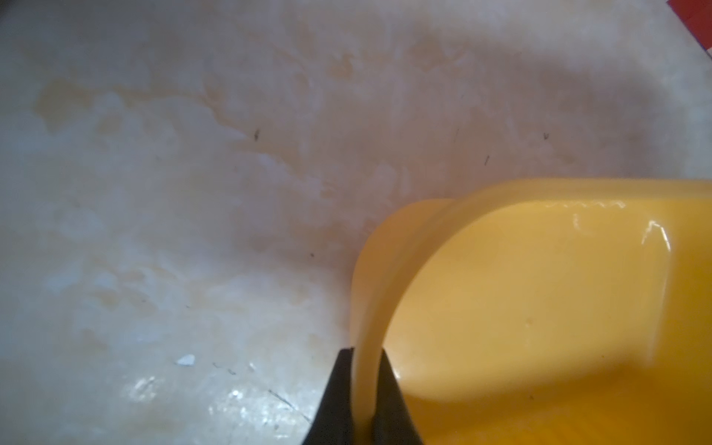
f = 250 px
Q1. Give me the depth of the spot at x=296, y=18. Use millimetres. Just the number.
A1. 116

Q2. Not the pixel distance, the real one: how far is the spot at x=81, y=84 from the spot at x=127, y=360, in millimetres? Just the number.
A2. 107

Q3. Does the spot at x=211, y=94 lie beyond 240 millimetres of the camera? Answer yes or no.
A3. no

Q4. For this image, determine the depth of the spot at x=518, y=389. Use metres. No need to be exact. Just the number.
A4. 0.15

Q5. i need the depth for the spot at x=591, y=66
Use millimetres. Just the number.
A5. 167

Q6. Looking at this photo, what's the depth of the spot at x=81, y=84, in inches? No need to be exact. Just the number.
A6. 4

